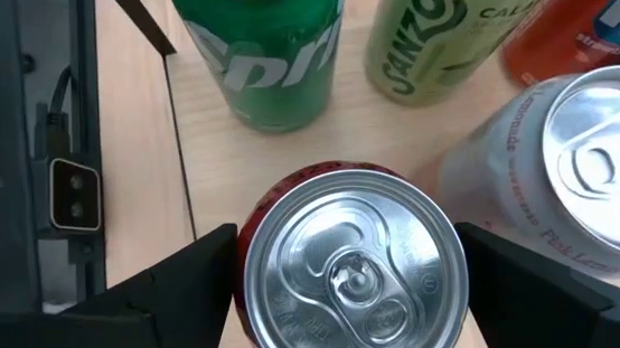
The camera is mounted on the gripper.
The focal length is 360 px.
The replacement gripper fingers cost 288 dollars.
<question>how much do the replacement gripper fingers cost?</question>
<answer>288 dollars</answer>
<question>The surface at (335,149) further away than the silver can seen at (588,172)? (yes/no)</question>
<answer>Yes</answer>
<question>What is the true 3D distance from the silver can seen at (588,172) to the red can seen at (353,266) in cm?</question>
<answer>7.2 cm</answer>
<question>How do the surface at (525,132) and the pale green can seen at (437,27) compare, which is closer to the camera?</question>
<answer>The surface at (525,132)</answer>
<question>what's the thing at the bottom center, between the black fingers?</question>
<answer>It's a drink can with a silver top and dark red sides.</answer>
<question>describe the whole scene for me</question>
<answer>A gripper with black fingers is around a dark red drink can, seen from above. Other cans, including a green one, a pale green one, a red one and a whitish one, stand around it on a light wood surface. Some dark equipment with a cable is along the left side.</answer>
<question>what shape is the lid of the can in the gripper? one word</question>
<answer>Round</answer>
